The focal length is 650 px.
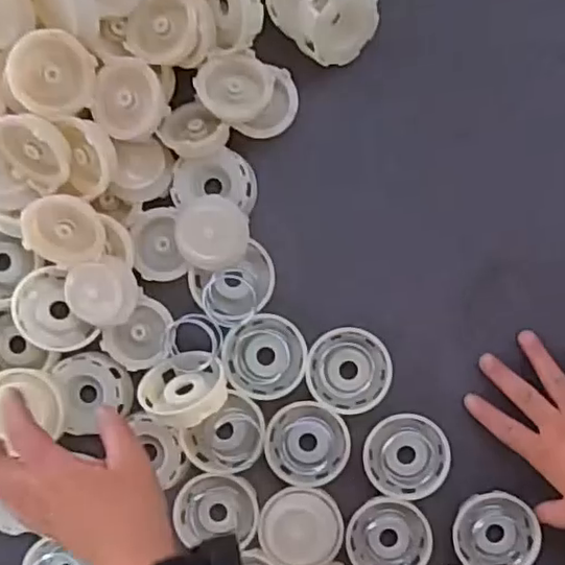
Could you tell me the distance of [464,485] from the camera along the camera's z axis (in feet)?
1.491

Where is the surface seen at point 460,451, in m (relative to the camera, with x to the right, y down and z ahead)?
(0.132, 0.126, 0.458)

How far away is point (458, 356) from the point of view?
46.5 cm

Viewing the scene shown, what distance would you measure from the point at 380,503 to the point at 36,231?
30.7 centimetres

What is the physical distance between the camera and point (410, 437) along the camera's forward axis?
1.510 ft

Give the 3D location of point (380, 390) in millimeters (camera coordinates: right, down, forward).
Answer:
(74, 81, 468)

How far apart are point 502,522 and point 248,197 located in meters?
0.302

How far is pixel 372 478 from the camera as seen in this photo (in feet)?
1.506

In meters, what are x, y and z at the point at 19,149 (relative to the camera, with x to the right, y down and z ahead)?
(-0.171, -0.085, 0.456)

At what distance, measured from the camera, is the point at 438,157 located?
0.468 meters

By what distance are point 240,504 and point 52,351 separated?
6.98 inches

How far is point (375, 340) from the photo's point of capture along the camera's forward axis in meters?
0.471

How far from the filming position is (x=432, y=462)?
45.6 cm

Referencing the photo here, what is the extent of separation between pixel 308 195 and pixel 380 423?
0.176 metres

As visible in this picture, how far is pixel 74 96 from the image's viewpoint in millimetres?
453

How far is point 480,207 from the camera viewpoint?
0.471 meters

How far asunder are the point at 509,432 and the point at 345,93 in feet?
0.884

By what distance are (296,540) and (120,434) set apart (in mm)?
142
